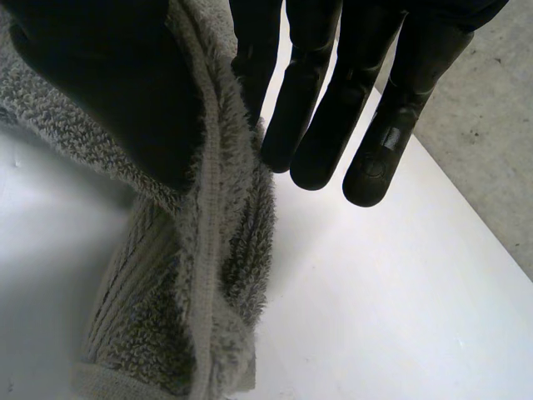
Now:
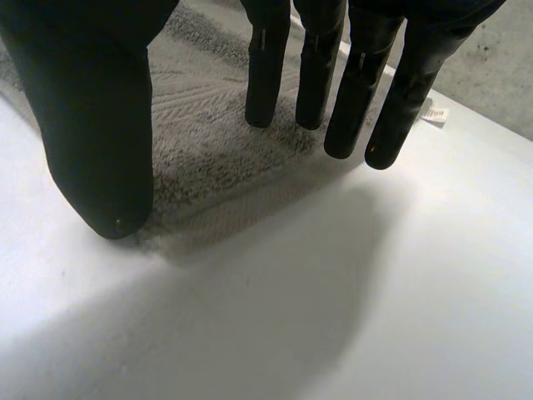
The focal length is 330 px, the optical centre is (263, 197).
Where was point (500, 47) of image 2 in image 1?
[487, 138]
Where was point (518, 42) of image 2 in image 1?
[500, 140]
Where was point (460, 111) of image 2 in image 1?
[439, 177]
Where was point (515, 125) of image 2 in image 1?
[475, 202]
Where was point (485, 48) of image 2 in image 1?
[476, 134]
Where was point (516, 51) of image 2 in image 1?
[497, 146]
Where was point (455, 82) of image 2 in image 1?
[444, 151]
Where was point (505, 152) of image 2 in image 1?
[458, 224]
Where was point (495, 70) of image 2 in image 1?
[476, 154]
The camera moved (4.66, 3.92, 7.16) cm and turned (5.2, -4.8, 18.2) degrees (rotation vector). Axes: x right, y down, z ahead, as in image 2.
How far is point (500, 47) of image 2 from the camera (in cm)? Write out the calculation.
Same point in image 1: (487, 138)
Lens distortion: small
Corrected for the turn = (487, 138) rotated by (-5.2, 4.8, -18.2) degrees = (497, 92)
Disparity in y = 92 − 47 = 45 px
Pixels from centre = 92 − 197 = -105 px
Depth = (focal length × move down − pixels from centre × move ahead) ÷ disparity = (330 × 3.92 − (-105) × 7.16) ÷ 45 = (1293.6 − (-751.8)) ÷ 45 = 2045.4 ÷ 45 = 45.5 cm
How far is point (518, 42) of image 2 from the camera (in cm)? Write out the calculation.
Same point in image 1: (500, 140)
Lens distortion: small
Corrected for the turn = (500, 140) rotated by (-5.2, 4.8, -18.2) degrees = (511, 89)
Disparity in y = 89 − 42 = 47 px
Pixels from centre = 89 − 197 = -108 px
Depth = (focal length × move down − pixels from centre × move ahead) ÷ disparity = (330 × 3.92 − (-108) × 7.16) ÷ 47 = (1293.6 − (-773.28)) ÷ 47 = 2066.88 ÷ 47 = 44.0 cm
